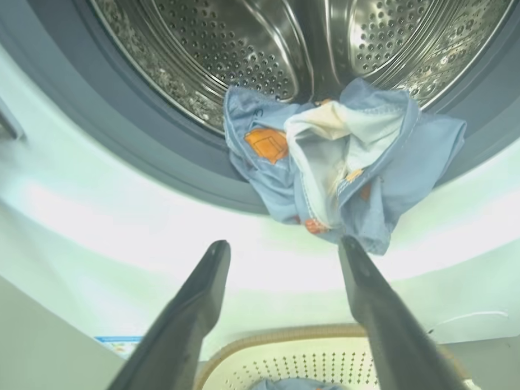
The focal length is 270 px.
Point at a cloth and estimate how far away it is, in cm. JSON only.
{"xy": [343, 160], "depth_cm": 17.8}
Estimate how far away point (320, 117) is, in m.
0.17
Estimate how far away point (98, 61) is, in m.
0.17
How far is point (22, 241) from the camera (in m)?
0.20
